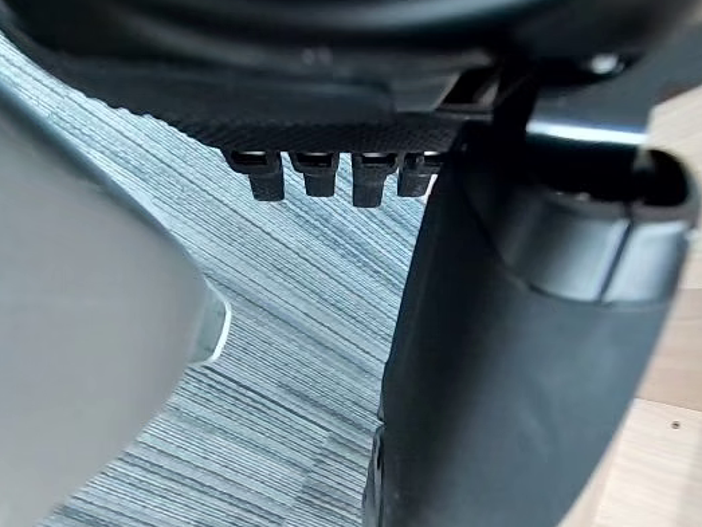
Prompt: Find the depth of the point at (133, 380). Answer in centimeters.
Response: That's 11.1 cm.

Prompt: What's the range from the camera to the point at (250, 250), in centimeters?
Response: Estimated at 51.1 cm.

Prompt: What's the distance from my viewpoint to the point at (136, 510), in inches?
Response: It's roughly 17.4 in from the lens.

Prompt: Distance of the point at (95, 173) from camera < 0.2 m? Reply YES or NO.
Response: YES

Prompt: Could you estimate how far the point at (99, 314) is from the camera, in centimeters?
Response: Maybe 9.7 cm.

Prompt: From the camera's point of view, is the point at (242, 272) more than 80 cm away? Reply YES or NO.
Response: NO

